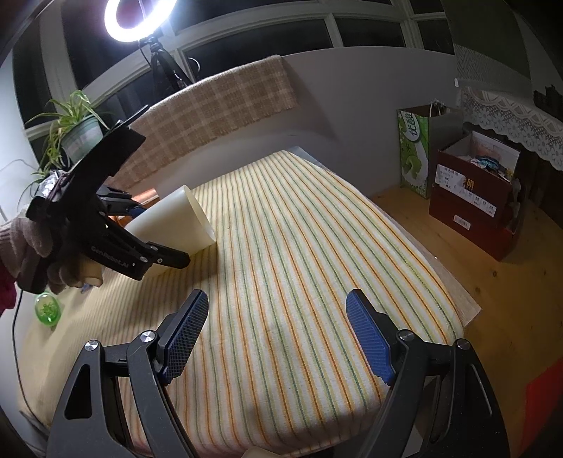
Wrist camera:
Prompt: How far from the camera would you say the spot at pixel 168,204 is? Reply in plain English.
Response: About 19.9 cm from the camera.

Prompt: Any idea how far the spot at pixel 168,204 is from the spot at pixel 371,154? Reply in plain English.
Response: 53.5 cm or so.

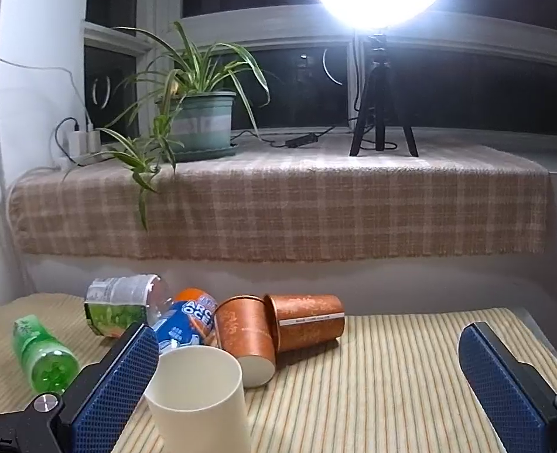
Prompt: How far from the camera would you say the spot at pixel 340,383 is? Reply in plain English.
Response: About 34.7 cm from the camera.

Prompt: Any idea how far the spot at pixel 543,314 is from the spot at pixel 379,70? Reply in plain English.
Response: 50.2 cm or so.

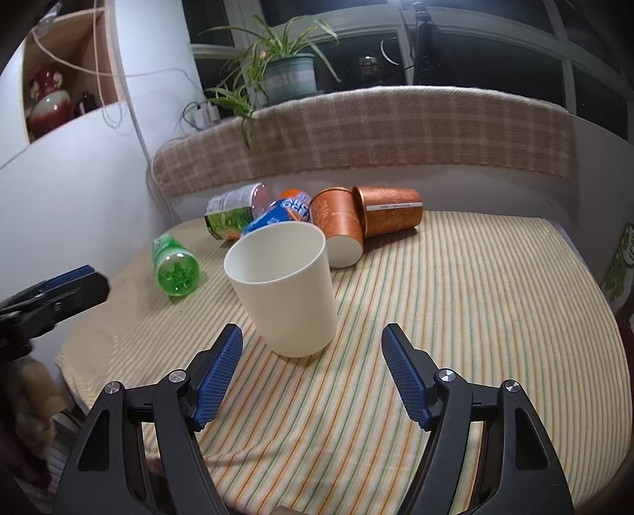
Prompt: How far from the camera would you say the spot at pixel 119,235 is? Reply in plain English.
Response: About 45.9 cm from the camera.

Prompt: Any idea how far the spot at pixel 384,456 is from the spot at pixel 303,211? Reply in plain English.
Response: 29.1 cm or so.

